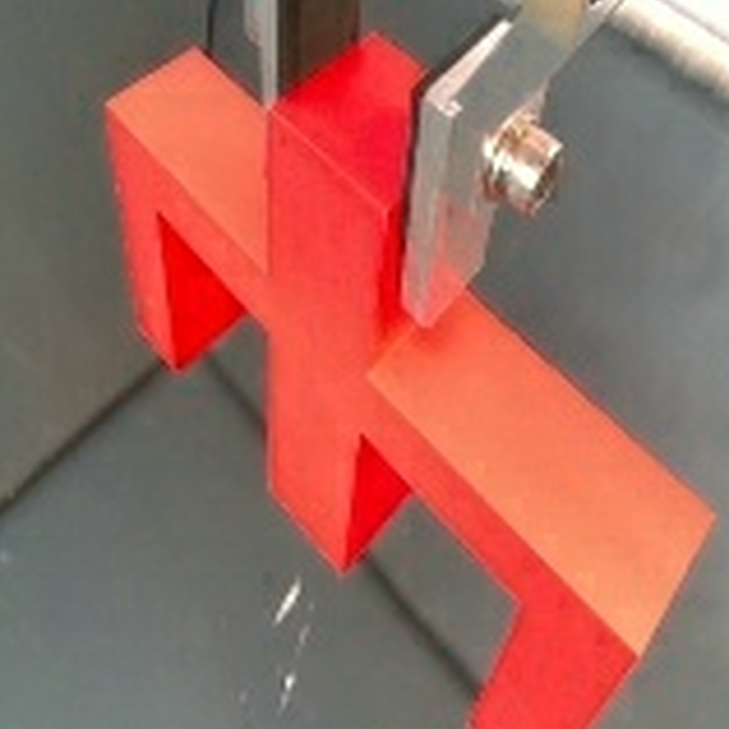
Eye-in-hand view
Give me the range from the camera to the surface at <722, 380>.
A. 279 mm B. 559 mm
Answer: A
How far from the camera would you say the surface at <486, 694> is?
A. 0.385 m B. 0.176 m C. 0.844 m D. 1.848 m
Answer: B
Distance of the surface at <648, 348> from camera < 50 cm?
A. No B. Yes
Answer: B
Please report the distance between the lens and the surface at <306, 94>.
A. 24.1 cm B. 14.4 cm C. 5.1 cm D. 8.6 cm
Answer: B
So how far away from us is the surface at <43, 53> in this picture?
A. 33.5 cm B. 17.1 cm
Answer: A
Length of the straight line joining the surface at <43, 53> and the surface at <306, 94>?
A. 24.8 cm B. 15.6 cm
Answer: A
